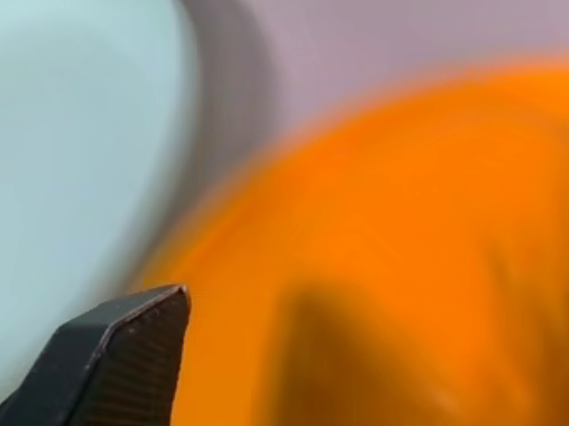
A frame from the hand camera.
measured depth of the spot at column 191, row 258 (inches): 6.1
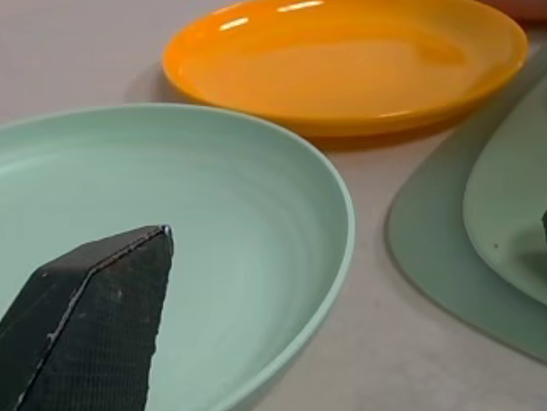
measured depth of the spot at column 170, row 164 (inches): 11.1
